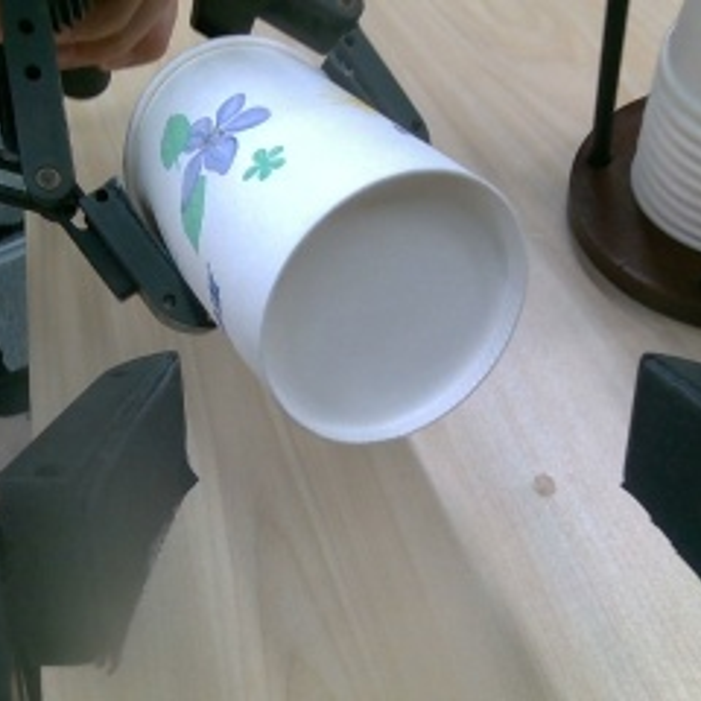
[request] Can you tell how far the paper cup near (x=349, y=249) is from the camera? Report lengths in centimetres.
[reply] The depth is 10.1 cm.
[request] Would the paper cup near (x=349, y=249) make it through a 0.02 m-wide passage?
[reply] No
